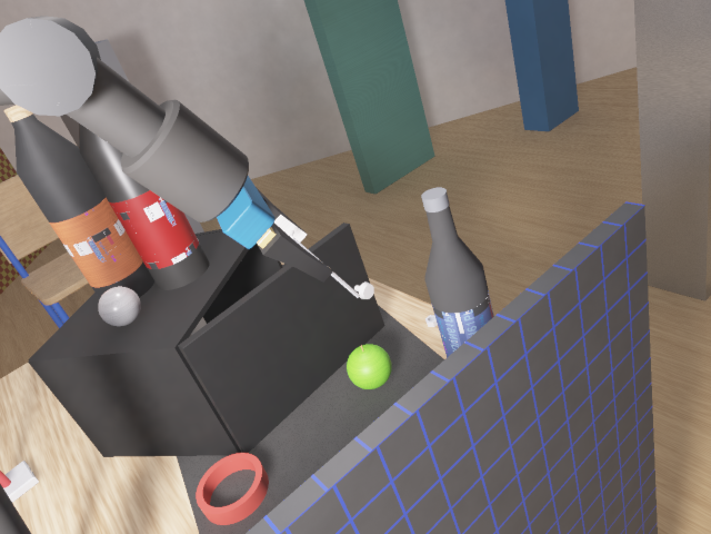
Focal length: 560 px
The image puts the spot at pixel <129, 305> at a depth of 78.2 centimetres.
The image puts the bottle @ <76, 206> at a depth of 78.5 centimetres.
The image puts the ball @ <119, 306> at a depth of 77.4 centimetres.
The image puts the spot at pixel <19, 481> at a depth of 90.0 centimetres.
The image puts the spot at pixel <79, 279> at a depth of 222.5 centimetres.
The image puts the spot at pixel <421, 512> at a depth of 46.8 centimetres.
